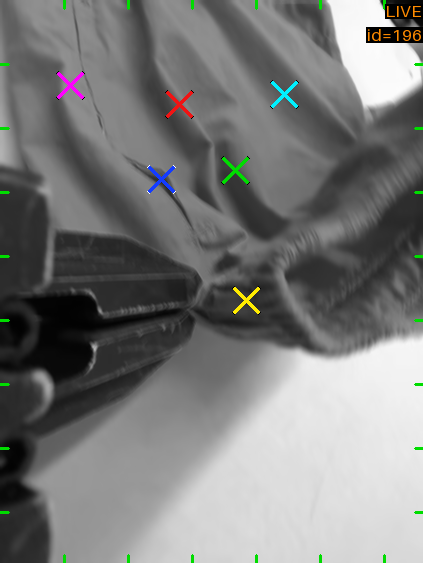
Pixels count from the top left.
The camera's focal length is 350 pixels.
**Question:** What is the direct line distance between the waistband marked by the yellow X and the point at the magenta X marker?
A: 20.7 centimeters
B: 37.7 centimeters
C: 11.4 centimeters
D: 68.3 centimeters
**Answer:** C

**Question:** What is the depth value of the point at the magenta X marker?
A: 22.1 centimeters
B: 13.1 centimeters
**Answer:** B

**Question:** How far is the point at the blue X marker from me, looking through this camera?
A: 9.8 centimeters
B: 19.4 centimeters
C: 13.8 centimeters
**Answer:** C

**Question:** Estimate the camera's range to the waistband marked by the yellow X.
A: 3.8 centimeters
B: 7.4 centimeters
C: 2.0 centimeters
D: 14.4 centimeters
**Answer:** B

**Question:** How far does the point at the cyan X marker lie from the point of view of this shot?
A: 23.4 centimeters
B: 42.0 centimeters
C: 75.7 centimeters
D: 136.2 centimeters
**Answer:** A

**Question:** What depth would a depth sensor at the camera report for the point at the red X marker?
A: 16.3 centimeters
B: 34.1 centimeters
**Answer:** A

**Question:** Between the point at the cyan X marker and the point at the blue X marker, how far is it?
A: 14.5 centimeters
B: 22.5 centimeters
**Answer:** A

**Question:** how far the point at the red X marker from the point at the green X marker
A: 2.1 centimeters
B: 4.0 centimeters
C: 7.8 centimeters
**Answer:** B

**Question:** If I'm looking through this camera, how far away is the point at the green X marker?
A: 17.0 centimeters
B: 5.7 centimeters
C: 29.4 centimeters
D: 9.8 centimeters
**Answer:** A

